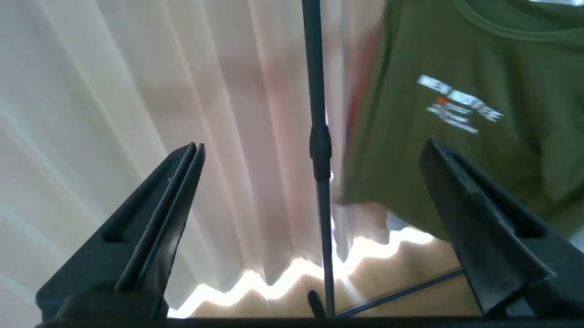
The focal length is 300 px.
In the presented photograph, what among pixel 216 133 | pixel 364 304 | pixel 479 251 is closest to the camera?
pixel 479 251

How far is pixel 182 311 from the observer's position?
107.4cm

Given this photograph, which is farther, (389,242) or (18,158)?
(389,242)

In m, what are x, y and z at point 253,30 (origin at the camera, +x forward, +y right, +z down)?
(0.629, -0.078, -0.279)

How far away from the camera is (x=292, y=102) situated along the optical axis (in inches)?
28.43

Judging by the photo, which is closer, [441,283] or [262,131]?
[262,131]

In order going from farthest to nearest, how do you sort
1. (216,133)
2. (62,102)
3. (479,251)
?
(216,133), (62,102), (479,251)

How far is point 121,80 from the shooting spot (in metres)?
0.581

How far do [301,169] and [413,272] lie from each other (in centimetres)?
61.0

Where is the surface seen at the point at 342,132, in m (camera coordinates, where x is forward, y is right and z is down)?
(0.763, 0.135, -0.077)

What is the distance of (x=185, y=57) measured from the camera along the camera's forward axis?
2.037 feet

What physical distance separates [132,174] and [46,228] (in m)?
0.257

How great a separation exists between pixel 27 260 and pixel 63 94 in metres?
0.517

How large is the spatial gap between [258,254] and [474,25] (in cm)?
87.1

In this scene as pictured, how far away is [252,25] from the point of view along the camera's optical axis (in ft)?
2.040

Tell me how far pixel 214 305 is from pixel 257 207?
476 millimetres

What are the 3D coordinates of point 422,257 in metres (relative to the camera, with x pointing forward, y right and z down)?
(1.114, 0.498, 0.360)

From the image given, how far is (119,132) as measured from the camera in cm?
66.5

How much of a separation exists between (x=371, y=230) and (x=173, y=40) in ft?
2.871

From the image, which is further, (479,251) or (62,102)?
(62,102)

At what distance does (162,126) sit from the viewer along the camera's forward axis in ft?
2.169

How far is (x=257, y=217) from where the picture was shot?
90.2 cm

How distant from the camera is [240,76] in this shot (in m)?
0.661
